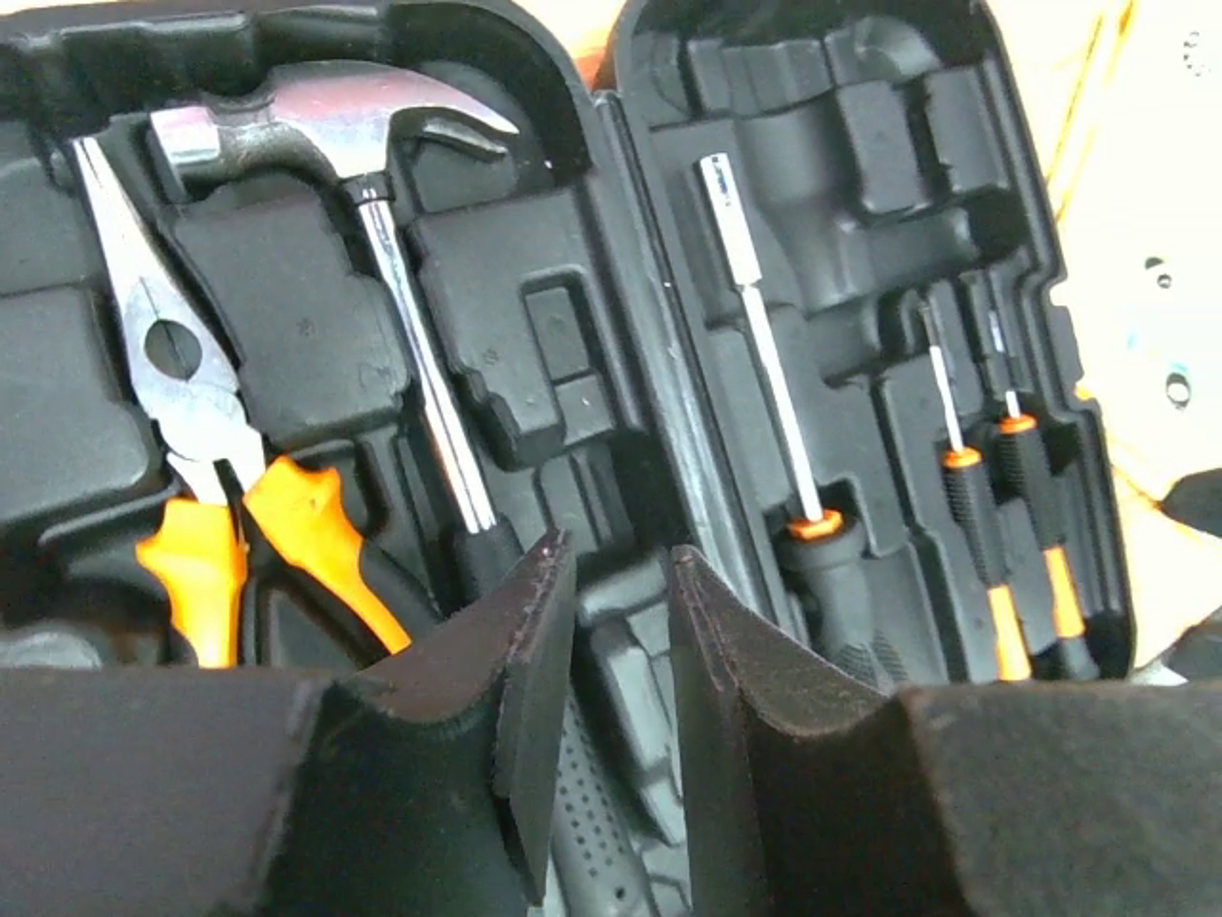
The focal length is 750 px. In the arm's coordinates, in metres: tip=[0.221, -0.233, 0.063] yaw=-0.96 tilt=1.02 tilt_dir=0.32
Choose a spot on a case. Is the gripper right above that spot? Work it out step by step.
Case: at (575, 287)
Spot straight below the gripper: (563, 551)
Gap right in the image ~ 0.000 m
Gap up in the image ~ 0.063 m
Image right, in the arm's axes = (cos(yaw), sin(yaw)) = (cos(-0.96), sin(-0.96)) = (0.574, -0.819)
Image up, in the arm's axes = (-sin(yaw), cos(yaw)) = (0.819, 0.574)
Move = gap right * image right + gap up * image up = 0.000 * (0.574, -0.819) + 0.063 * (0.819, 0.574) = (0.052, 0.036) m
Goal = tip + move = (0.221, -0.233) + (0.052, 0.036) = (0.273, -0.197) m
Length of the move = sqrt(0.052**2 + 0.036**2) = 0.063 m
Lined up (within 0.02 m)? 0.063 >= 0.02, so no
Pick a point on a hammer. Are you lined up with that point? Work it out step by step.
Hammer: at (319, 115)
Spot straight below the gripper: (563, 551)
Gap right in the image ~ -0.060 m
Gap up in the image ~ 0.092 m
Image right, in the arm's axes = (cos(yaw), sin(yaw)) = (cos(-0.96), sin(-0.96)) = (0.574, -0.819)
Image up, in the arm's axes = (-sin(yaw), cos(yaw)) = (0.819, 0.574)
Move = gap right * image right + gap up * image up = -0.060 * (0.574, -0.819) + 0.092 * (0.819, 0.574) = (0.041, 0.102) m
Goal = tip + move = (0.221, -0.233) + (0.041, 0.102) = (0.262, -0.131) m
Length of the move = sqrt(0.041**2 + 0.102**2) = 0.110 m
Lined up (within 0.02 m)? 0.110 >= 0.02, so no
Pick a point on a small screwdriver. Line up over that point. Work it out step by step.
Small screwdriver: at (965, 472)
Spot straight below the gripper: (563, 551)
Gap right in the image ~ 0.133 m
Gap up in the image ~ 0.026 m
Image right, in the arm's axes = (cos(yaw), sin(yaw)) = (cos(-0.96), sin(-0.96)) = (0.574, -0.819)
Image up, in the arm's axes = (-sin(yaw), cos(yaw)) = (0.819, 0.574)
Move = gap right * image right + gap up * image up = 0.133 * (0.574, -0.819) + 0.026 * (0.819, 0.574) = (0.098, -0.094) m
Goal = tip + move = (0.221, -0.233) + (0.098, -0.094) = (0.319, -0.327) m
Length of the move = sqrt(0.098**2 + (-0.094)**2) = 0.136 m
Already lined up (within 0.02 m)? 0.136 >= 0.02, so no
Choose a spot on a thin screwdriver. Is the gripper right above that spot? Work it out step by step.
Thin screwdriver: at (1024, 457)
Spot straight below the gripper: (563, 551)
Gap right in the image ~ 0.162 m
Gap up in the image ~ 0.032 m
Image right, in the arm's axes = (cos(yaw), sin(yaw)) = (cos(-0.96), sin(-0.96)) = (0.574, -0.819)
Image up, in the arm's axes = (-sin(yaw), cos(yaw)) = (0.819, 0.574)
Move = gap right * image right + gap up * image up = 0.162 * (0.574, -0.819) + 0.032 * (0.819, 0.574) = (0.119, -0.114) m
Goal = tip + move = (0.221, -0.233) + (0.119, -0.114) = (0.340, -0.347) m
Length of the move = sqrt(0.119**2 + (-0.114)**2) = 0.165 m
Lined up (within 0.02 m)? 0.165 >= 0.02, so no
